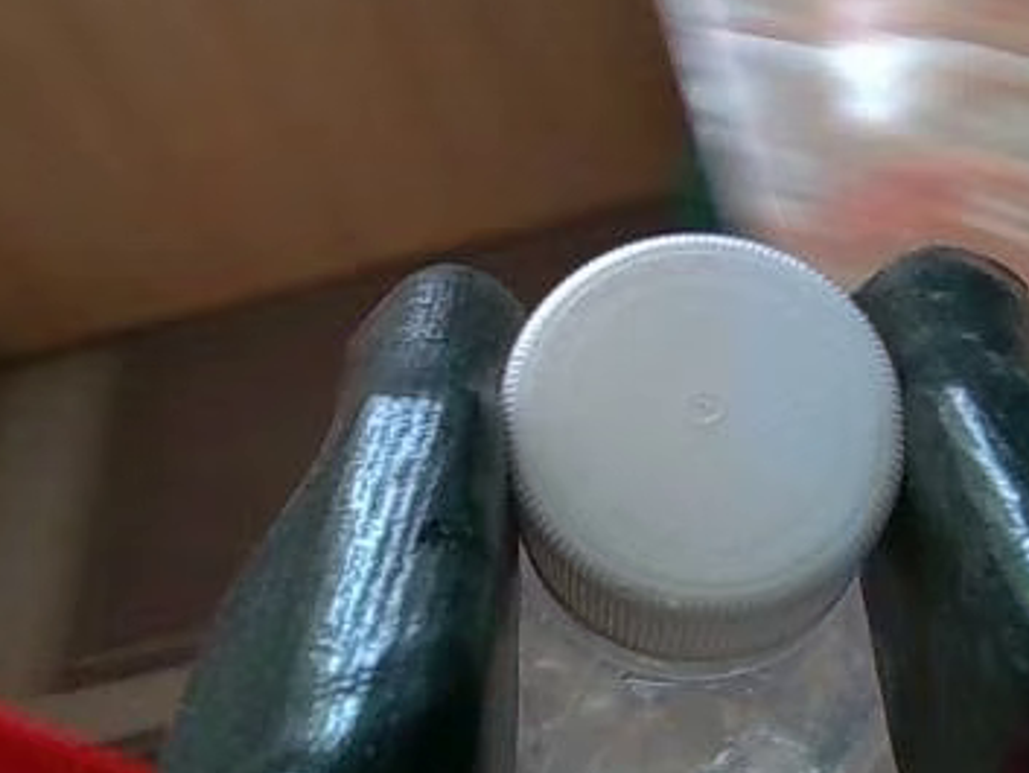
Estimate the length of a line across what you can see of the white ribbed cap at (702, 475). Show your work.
Physical size ≈ 3.0 cm
Opposite edges: (702, 237), (702, 657)
Size in pixels = 657 - 237 = 420 px
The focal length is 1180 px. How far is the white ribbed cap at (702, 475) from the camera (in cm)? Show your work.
Depth = focal length × physical size / size in pixels = 1180 × 3.0 / 420 = 8.4 cm
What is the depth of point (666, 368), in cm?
8.3
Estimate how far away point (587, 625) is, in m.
0.081
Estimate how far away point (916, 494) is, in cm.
7.6
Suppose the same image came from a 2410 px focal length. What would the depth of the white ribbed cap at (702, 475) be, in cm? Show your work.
Depth = focal length × physical size / size in pixels = 2410 × 3.0 / 420 = 17.2 cm
